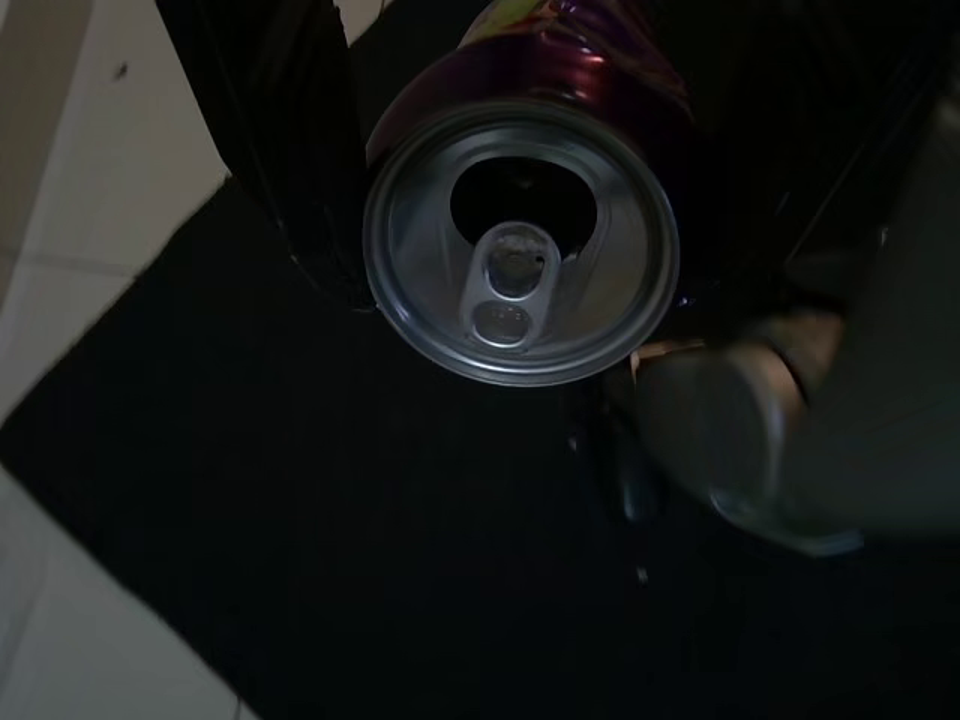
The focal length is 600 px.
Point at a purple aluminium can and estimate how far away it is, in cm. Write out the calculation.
Position in the image: (521, 246)
Edges: (371, 192), (668, 192)
Apparent size = 668 - 371 = 297 px
Actual size ≈ 4.0 cm
Distance = focal length · actual size / apparent size = 600 · 4.0 / 297 = 8.1 cm
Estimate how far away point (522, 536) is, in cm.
59.2
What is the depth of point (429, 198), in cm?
8.5
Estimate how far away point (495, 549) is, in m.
0.591
